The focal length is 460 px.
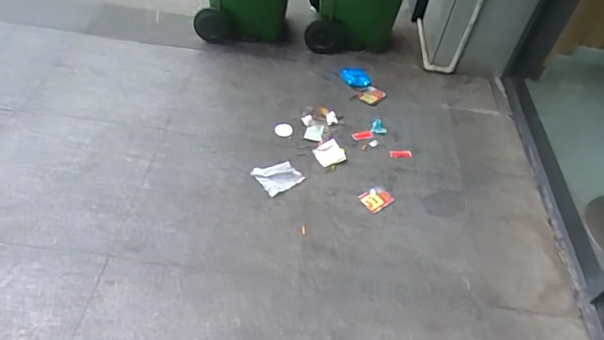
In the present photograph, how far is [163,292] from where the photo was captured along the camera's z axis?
4.383ft

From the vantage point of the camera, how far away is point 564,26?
1.876 m

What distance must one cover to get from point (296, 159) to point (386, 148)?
351mm

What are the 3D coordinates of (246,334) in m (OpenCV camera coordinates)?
(-0.150, 0.449, 1.245)

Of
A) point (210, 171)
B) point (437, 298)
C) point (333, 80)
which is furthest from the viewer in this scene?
point (333, 80)

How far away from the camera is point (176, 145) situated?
1.633 m

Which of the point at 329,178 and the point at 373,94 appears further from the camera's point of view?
the point at 373,94

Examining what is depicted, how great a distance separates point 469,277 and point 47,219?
135.1cm

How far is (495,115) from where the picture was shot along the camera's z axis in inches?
77.31

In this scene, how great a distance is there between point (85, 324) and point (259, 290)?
49.8 centimetres

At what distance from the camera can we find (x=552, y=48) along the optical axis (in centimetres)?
192.5

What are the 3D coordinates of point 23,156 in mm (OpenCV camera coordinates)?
(-1011, -50, 1656)

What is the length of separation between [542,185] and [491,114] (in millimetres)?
411

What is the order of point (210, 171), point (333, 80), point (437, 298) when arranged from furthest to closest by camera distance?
point (333, 80) → point (210, 171) → point (437, 298)

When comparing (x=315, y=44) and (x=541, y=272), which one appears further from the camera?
(x=315, y=44)

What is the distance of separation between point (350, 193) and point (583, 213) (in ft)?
2.752

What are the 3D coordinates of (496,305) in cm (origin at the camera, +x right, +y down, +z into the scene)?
(59.0, 41.1, 138.2)

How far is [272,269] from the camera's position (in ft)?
4.365

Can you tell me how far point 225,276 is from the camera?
4.386 feet

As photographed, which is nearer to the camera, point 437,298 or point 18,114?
point 437,298

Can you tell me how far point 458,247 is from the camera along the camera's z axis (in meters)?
1.498

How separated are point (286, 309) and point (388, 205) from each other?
0.538 m

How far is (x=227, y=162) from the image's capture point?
165.1 cm
